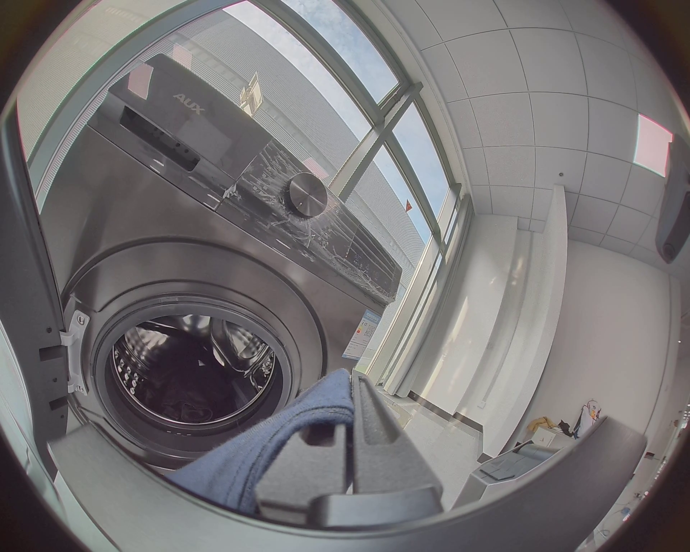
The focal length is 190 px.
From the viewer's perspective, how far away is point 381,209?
1.527 metres

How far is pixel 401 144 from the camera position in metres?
1.417

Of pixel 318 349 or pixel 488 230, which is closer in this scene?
pixel 318 349

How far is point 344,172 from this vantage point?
3.646 feet

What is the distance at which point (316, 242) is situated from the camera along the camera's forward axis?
25.8 centimetres

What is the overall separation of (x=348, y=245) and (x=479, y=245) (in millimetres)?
2744

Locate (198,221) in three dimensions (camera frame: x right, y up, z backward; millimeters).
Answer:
(-158, 58, -166)

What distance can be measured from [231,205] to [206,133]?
0.086 meters

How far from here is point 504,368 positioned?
5.552 feet

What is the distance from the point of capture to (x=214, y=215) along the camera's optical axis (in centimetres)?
17.5

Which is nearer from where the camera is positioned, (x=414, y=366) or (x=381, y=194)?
(x=381, y=194)

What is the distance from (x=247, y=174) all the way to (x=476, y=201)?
10.010 ft

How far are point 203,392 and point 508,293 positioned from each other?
9.679 ft

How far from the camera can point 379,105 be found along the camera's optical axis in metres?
1.122

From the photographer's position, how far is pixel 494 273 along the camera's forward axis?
2025 mm

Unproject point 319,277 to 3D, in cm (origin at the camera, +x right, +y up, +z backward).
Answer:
(-3.9, -0.4, -28.2)
